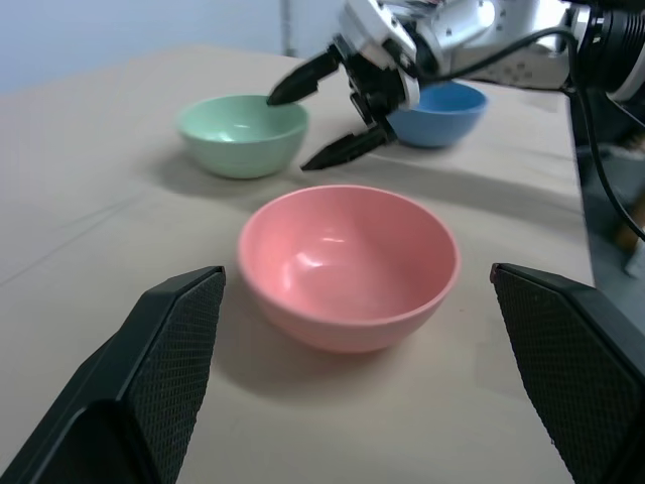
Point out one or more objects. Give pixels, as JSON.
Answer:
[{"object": "blue bowl", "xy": [439, 110]}]

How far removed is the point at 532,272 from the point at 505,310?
0.014 m

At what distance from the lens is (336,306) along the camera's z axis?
0.262m

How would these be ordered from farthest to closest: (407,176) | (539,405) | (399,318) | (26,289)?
(407,176), (26,289), (399,318), (539,405)

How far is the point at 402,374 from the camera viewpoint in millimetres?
226

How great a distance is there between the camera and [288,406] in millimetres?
209

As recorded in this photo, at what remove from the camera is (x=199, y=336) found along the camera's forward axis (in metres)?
0.083

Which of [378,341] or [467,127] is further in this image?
[467,127]

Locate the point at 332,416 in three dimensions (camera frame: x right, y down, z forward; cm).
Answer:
(0.5, 9.0, 20.6)

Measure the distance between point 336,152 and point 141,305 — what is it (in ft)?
1.019

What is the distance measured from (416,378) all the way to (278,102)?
0.870ft

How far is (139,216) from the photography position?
346mm

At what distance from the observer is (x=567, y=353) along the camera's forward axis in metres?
0.071

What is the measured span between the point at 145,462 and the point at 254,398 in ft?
0.524

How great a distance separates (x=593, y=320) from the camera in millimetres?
66

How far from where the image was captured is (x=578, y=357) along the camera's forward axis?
6.8 centimetres

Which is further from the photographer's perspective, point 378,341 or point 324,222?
point 324,222

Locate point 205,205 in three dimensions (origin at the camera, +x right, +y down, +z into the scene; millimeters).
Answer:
(-106, -35, 360)
